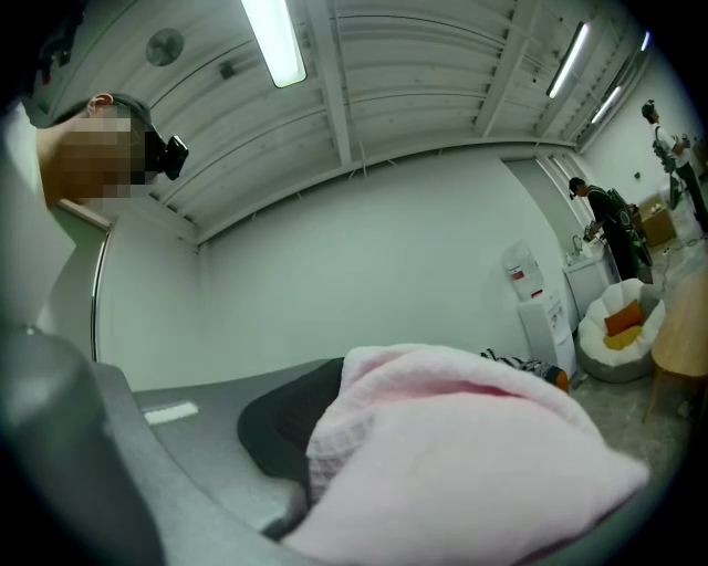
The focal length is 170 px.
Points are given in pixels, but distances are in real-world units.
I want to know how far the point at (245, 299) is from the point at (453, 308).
6.3 ft

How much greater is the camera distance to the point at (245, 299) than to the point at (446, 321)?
0.9 ft

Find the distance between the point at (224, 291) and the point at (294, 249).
3.0 ft

